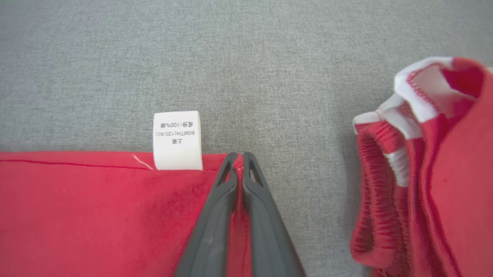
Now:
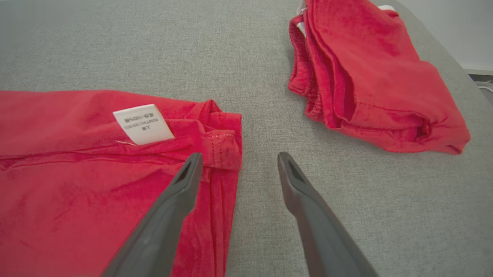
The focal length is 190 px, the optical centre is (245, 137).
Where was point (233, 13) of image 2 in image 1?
[248, 44]
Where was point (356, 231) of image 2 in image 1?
out of view
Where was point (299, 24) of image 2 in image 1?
[390, 154]
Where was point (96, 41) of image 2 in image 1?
[31, 123]
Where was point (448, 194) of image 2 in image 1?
out of view
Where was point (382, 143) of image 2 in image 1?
out of view
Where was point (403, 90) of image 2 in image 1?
out of view
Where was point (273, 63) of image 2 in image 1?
[319, 170]
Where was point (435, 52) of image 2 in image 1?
out of view
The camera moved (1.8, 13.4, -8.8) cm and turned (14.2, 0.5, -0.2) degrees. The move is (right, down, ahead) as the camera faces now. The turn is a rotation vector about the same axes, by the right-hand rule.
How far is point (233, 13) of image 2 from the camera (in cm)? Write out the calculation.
Same point in image 1: (248, 44)
Lens distortion: small
With the camera's turn undone = (248, 44) rotated by (-14.2, -0.5, 0.2) degrees = (246, 97)
Shift in y = 97 - 13 = 84 px
Pixels from centre = 97 - 137 = -40 px
Depth = (focal length × move down - pixels from centre × move ahead) / shift = (190 × 13.4 - (-40) × (-8.8)) / 84 = (2546 - 352) / 84 = 2194 / 84 = 26.1 cm
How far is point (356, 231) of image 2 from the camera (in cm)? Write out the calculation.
Same point in image 1: out of view, so can't triangulate
Estimated depth ≈ 14.1 cm
